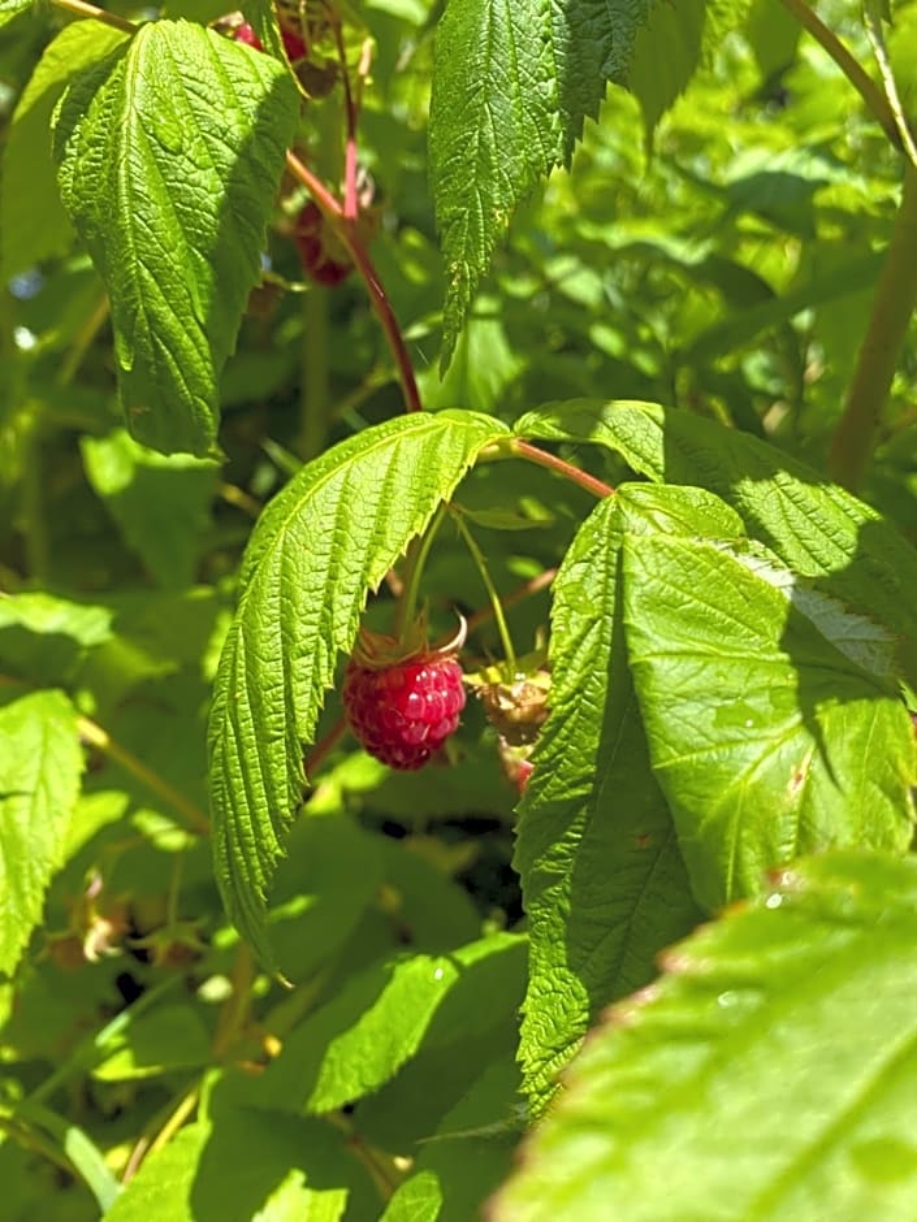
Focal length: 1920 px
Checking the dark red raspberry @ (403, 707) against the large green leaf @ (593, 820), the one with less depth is the large green leaf.
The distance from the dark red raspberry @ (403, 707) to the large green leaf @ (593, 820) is 6 cm.
